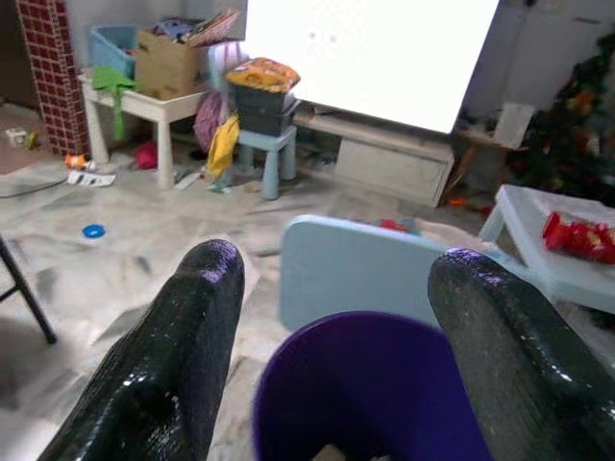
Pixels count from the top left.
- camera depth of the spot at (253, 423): 326 millimeters
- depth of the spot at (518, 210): 1113 millimeters
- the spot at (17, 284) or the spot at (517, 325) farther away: the spot at (17, 284)
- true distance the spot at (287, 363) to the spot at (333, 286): 170 millimeters
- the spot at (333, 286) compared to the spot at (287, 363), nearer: the spot at (287, 363)
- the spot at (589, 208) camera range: 1185 millimeters
